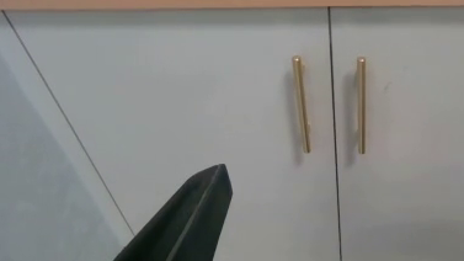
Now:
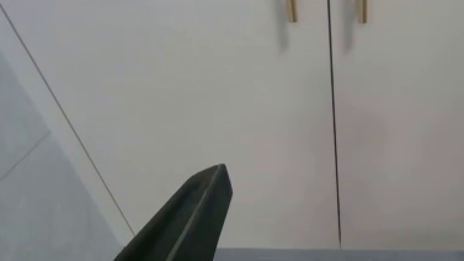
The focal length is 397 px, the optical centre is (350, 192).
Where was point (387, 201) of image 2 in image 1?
out of view
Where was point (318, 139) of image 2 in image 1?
[325, 224]
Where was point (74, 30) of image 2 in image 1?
[130, 150]
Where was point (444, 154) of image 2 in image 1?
[430, 235]
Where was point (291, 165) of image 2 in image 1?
[302, 242]
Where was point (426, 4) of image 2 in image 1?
[413, 137]
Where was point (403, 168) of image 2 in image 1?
[396, 244]
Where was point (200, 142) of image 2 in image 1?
[226, 225]
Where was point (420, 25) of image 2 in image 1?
[408, 150]
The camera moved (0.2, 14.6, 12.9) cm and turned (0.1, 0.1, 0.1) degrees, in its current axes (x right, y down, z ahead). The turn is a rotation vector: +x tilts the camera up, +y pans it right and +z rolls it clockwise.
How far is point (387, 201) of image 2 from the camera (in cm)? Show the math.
In image 1: out of view, so can't triangulate
Depth ≈ 72.0 cm
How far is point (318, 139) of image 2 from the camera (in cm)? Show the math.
In image 1: (325, 224)
Lens distortion: small
Corrected for the turn = (325, 224) rotated by (-0.1, -0.1, -0.1) degrees = (324, 225)
Parallax in y = 225 − 139 = 86 px
Pixels from centre = 225 − 192 = 33 px
Depth = (focal length × move down − pixels from centre × move ahead) ÷ parallax = (397 × 14.6 − 33 × 12.9) ÷ 86 = (5796.2 − 425.7) ÷ 86 = 5370.5 ÷ 86 = 62.4 cm
